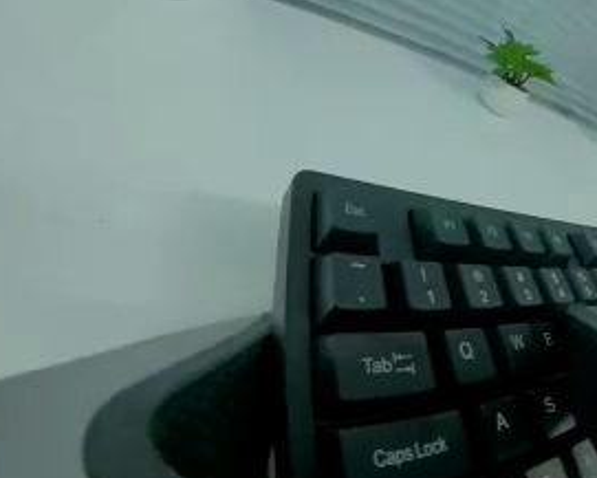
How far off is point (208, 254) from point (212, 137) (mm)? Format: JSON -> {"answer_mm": 74}
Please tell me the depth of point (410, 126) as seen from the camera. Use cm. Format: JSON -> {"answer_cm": 25.7}
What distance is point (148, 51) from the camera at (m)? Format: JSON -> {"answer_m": 0.214}
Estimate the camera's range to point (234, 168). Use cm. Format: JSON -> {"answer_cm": 16.7}
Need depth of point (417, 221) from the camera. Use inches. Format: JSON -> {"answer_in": 4.1}
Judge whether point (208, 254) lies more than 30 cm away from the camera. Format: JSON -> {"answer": false}
